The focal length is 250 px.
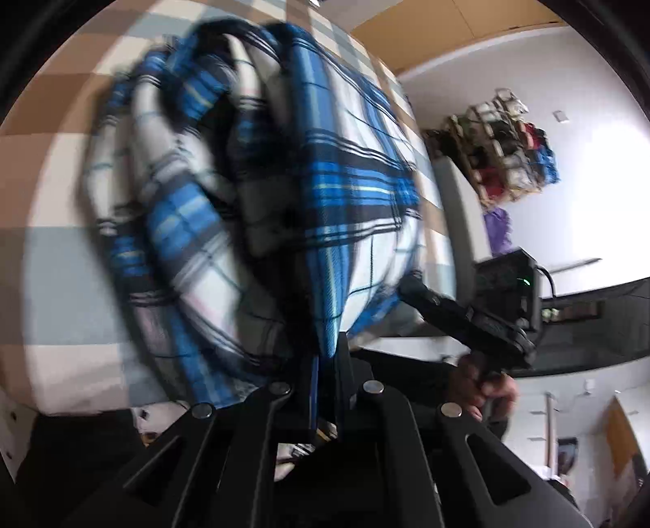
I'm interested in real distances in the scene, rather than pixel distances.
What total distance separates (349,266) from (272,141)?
0.269ft

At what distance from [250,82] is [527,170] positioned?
156.1cm

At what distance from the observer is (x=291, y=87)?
114 mm

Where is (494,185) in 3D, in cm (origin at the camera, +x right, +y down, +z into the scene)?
(99.9, -47.5, 119.3)

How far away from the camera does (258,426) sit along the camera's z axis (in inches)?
2.56

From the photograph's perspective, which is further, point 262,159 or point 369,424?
point 262,159

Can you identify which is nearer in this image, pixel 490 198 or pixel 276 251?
pixel 276 251

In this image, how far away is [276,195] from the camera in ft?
0.44

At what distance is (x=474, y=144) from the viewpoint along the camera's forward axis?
1292 millimetres

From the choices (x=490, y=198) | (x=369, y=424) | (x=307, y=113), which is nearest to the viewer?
(x=369, y=424)

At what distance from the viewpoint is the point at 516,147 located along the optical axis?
3.434ft

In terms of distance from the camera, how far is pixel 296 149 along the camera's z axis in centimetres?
12.1

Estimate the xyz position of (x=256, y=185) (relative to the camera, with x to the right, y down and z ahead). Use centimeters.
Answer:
(-3.8, -4.3, 13.1)

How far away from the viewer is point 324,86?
0.12 metres

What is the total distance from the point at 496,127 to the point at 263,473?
69.48 inches

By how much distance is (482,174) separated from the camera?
124.9 cm

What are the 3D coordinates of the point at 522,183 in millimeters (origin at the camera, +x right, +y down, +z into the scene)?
(1111, -476, 1050)

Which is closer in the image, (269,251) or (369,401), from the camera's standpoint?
(369,401)

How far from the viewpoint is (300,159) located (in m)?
0.12

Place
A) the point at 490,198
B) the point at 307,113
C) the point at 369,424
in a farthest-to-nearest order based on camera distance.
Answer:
the point at 490,198
the point at 307,113
the point at 369,424

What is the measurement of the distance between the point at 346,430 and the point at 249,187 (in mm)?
124

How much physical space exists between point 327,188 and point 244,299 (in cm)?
7.2

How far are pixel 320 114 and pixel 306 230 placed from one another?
2.54 inches
